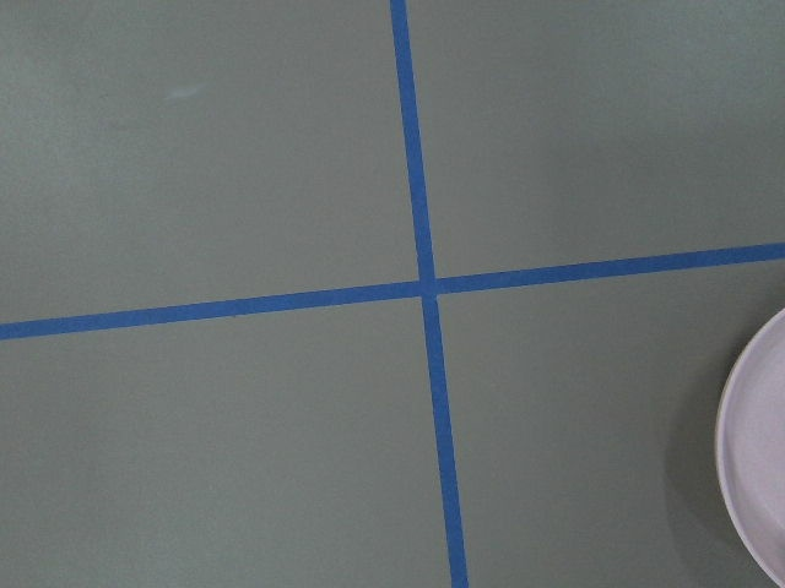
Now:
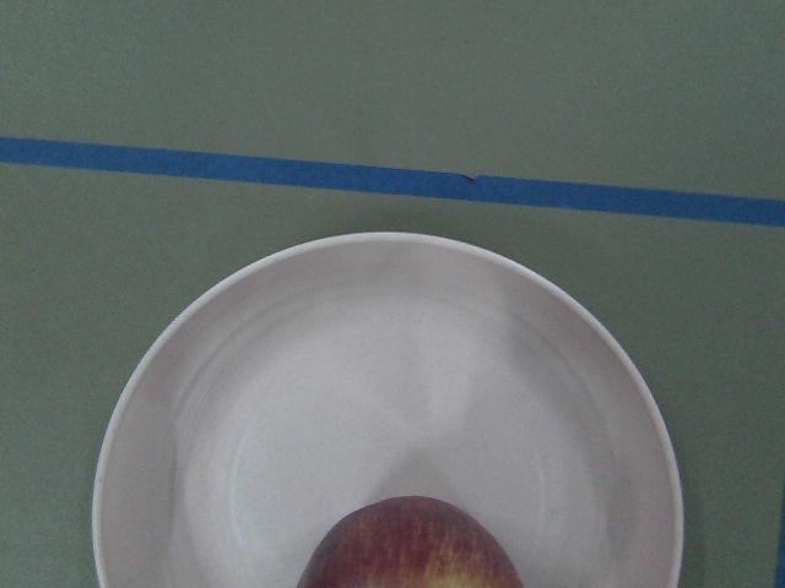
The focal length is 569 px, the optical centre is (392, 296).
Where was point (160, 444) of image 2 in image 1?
[727, 435]
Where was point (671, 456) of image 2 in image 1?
out of view
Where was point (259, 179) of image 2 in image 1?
[730, 262]
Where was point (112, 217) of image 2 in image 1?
[643, 302]
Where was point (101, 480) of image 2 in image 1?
[720, 460]
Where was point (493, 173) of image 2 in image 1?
out of view
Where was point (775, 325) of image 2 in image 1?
out of view
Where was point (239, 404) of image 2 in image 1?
[758, 403]
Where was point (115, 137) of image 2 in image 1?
[636, 253]
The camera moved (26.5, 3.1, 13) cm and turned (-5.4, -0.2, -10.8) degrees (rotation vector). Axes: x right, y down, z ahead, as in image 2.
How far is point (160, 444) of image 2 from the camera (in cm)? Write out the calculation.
In image 1: (727, 435)
Lens distortion: small
With the camera's turn undone = (727, 435) rotated by (5.4, 0.2, 10.8) degrees = (696, 439)
Disparity in x = 696 − 160 = 536 px
Pixels from centre = 696 − 392 = 304 px
Depth = (focal length × move right − pixels from centre × move ahead) / disparity = (569 × 26.5 − 304 × 13) / 536 = (15078.5 − 3952) / 536 = 11126.5 / 536 = 20.8 cm
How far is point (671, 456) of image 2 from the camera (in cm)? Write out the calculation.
In image 1: out of view, so can't triangulate
Estimated depth ≈ 18.9 cm
